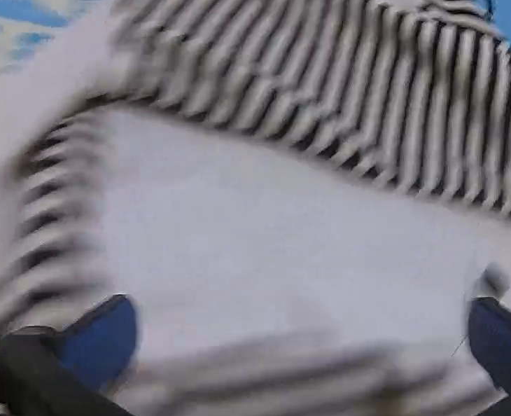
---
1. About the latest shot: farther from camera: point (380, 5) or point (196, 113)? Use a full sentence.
Given point (380, 5) and point (196, 113), the farther one from the lens is point (380, 5).
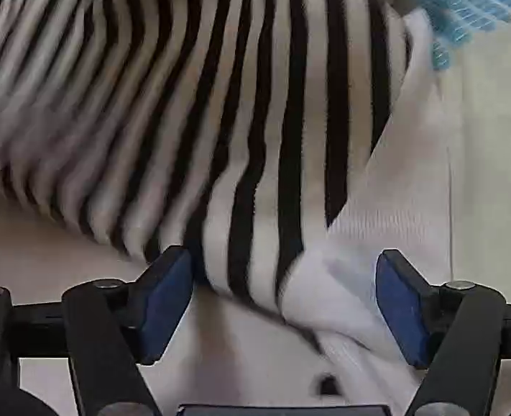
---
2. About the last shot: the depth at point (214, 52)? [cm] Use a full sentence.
From the lens, point (214, 52) is about 23 cm away.
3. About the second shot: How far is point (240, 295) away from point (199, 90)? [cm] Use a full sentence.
Between point (240, 295) and point (199, 90), the distance is 9 cm.
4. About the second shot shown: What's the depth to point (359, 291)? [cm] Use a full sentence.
Seen from the camera, point (359, 291) lies at a depth of 16 cm.
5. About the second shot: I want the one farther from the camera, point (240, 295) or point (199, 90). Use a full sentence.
Comparing point (199, 90) and point (240, 295), the more distant object is point (199, 90).
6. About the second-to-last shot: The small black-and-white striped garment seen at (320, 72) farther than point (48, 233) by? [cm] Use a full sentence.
The front-to-back separation from point (48, 233) back to the small black-and-white striped garment seen at (320, 72) is 10 cm.
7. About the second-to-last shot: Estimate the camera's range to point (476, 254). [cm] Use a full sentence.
Seen from the camera, point (476, 254) lies at a depth of 28 cm.
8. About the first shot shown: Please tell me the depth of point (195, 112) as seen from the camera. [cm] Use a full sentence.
Point (195, 112) sits 28 cm from the camera.
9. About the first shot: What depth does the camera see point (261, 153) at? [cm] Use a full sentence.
The z-distance from the camera to point (261, 153) is 28 cm.
